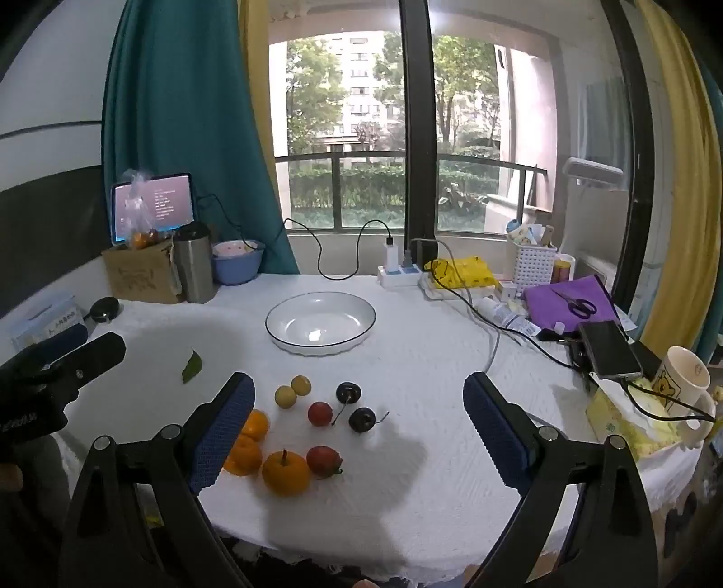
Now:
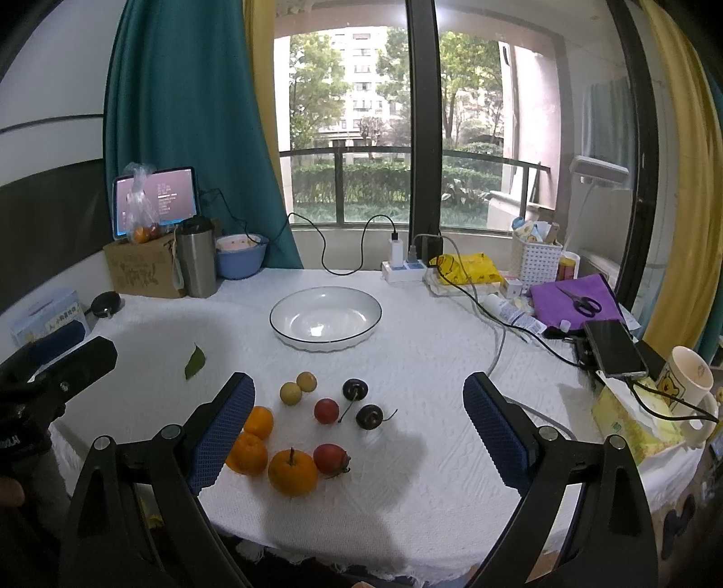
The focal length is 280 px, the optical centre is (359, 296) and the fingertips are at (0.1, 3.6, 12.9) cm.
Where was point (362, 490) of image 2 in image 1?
[354, 490]
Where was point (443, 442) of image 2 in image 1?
[435, 442]
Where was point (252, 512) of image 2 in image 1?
[248, 512]
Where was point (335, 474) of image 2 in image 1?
[328, 475]
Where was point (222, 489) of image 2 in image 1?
[219, 489]
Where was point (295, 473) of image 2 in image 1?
[287, 474]
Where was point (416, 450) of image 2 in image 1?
[407, 451]
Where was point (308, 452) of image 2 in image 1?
[301, 454]
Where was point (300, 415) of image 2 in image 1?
[294, 418]
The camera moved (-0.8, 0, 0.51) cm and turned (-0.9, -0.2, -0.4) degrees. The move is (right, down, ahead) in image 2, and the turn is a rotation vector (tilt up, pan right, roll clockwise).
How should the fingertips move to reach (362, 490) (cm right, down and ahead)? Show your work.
Match in image 1: (354, 490)
Lens distortion: too large to triangulate
Depth by eye ≈ 20.9 cm
Right of the camera ≈ 0.3 cm
Down from the camera ≈ 17.6 cm
From the fingertips = (right, down, depth) - fingertips = (0.3, 17.6, 20.9) - (0.1, 3.6, 12.9) = (0.2, 14.0, 8.0) cm
If I closed now, would that point be between the fingertips? no
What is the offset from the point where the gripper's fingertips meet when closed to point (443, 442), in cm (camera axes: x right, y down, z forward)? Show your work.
Match in image 1: (435, 442)
Lens distortion: too large to triangulate
Depth by eye ≈ 25.3 cm
Right of the camera ≈ 8.7 cm
Down from the camera ≈ 15.2 cm
From the fingertips = (right, down, depth) - fingertips = (8.7, 15.2, 25.3) - (0.1, 3.6, 12.9) = (8.6, 11.6, 12.4) cm
If I closed now, would that point be between the fingertips? no
